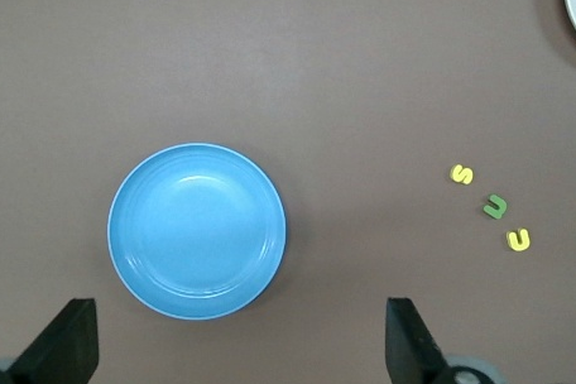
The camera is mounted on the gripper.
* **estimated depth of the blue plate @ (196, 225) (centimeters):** 56.6
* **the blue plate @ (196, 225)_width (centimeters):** 19.7
